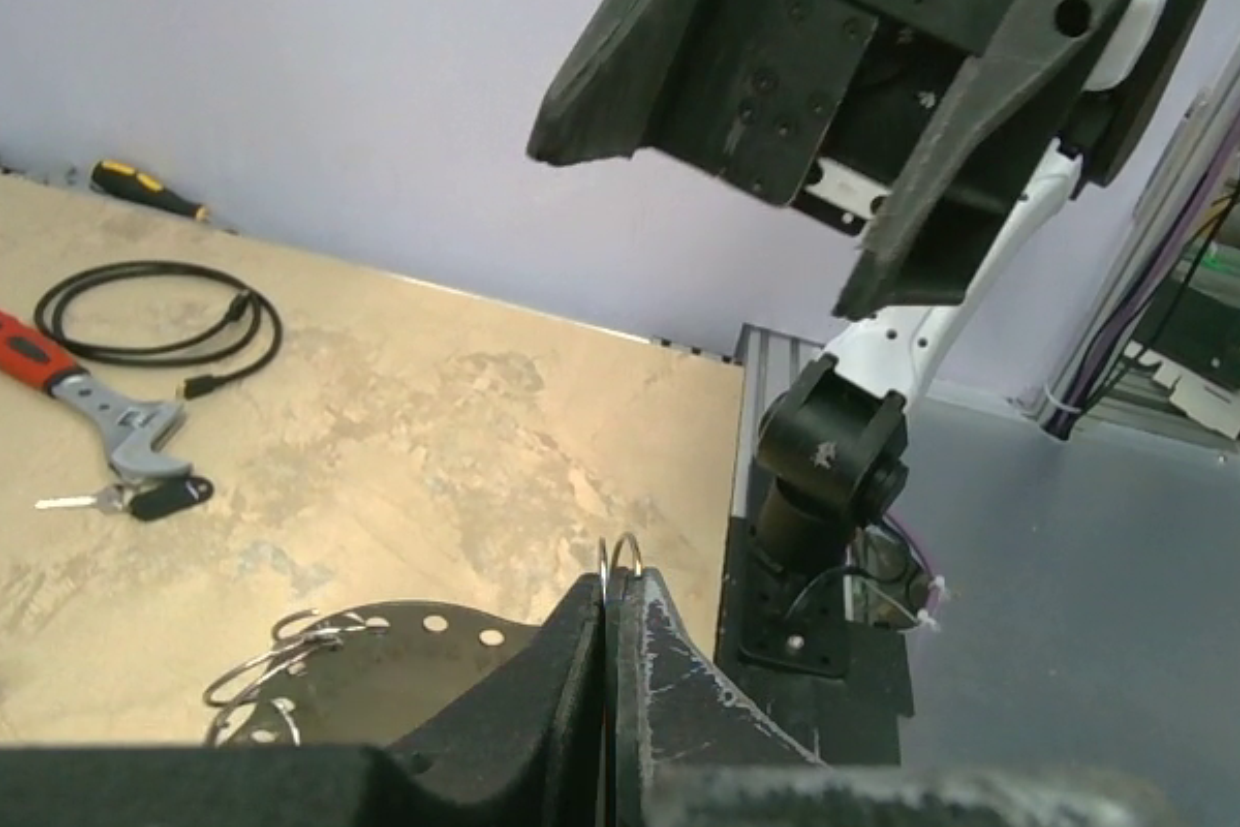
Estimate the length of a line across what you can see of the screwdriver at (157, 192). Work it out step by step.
Physical size: about 10.8 cm
Endpoints: (91, 170), (207, 209)
Size in the image = sqrt((207 - 91)^2 + (209 - 170)^2) = 122 px
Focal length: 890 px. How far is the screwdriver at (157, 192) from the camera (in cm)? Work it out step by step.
Depth = focal length * physical size / size in the image = 890 * 10.8 / 122 = 78.8 cm
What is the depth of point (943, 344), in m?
0.503
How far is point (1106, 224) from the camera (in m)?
0.737
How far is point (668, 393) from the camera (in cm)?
74.7
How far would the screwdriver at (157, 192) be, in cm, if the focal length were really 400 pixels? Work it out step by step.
Depth = focal length * physical size / size in the image = 400 * 10.8 / 122 = 35.4 cm
